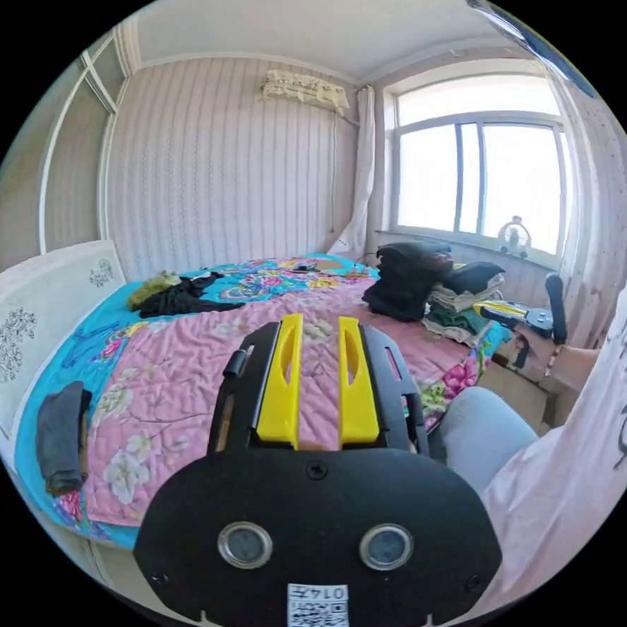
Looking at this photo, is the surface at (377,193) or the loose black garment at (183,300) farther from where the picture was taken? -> surface at (377,193)
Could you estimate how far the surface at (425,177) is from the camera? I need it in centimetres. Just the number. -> 189.0
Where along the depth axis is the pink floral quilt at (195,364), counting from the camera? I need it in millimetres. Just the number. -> 630
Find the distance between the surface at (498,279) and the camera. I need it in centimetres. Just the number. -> 68.0
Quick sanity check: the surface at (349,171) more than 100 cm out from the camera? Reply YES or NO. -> YES
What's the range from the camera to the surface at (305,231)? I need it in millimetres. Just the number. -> 2544
